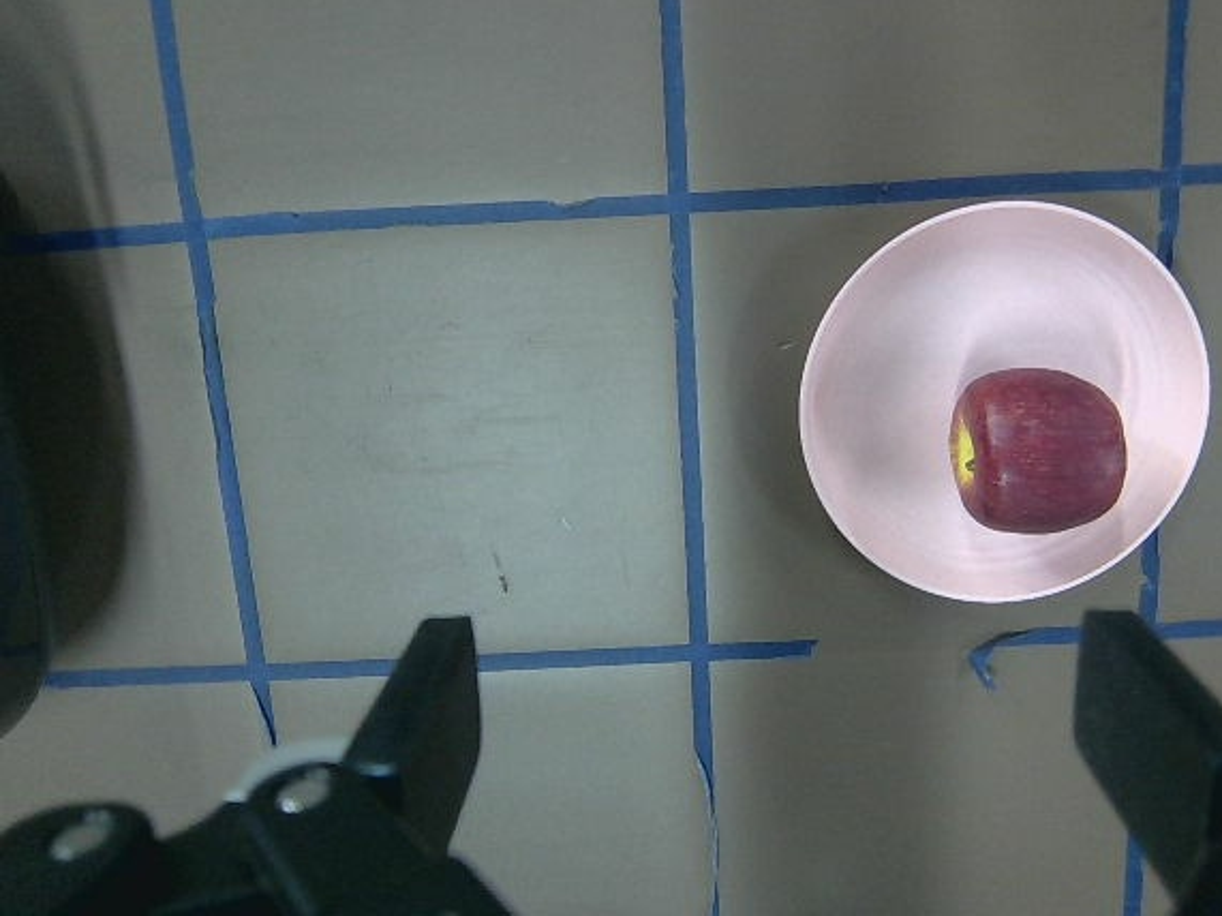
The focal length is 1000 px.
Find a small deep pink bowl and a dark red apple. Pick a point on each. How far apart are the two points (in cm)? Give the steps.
Small deep pink bowl: pixel (991, 285), depth: about 49.1 cm
Dark red apple: pixel (1039, 446), depth: about 43.3 cm
Difference in the image plane: about 7.6 cm
Depth difference = 49.1 - 43.3 = 5.8 cm
Distance = sqrt(difference in the image plane^2 + depth difference^2) = sqrt(7.6^2 + 5.8^2) = 9.6 cm
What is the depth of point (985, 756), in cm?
54.9
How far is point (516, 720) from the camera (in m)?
0.55
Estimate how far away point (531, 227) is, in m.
0.49
